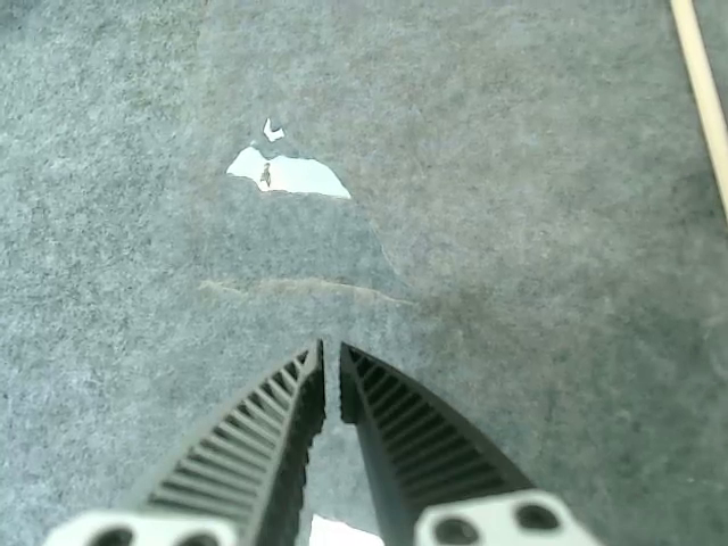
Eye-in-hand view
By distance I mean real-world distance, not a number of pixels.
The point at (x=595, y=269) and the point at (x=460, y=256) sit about 4.2 cm from each other.
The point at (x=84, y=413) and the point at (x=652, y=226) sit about 21.0 cm from each other.
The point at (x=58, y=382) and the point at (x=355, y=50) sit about 17.7 cm from each other.
